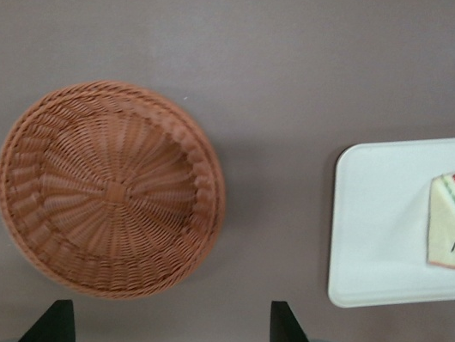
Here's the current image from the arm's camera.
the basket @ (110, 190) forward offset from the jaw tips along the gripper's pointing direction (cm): 32
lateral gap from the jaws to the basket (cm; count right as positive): -11
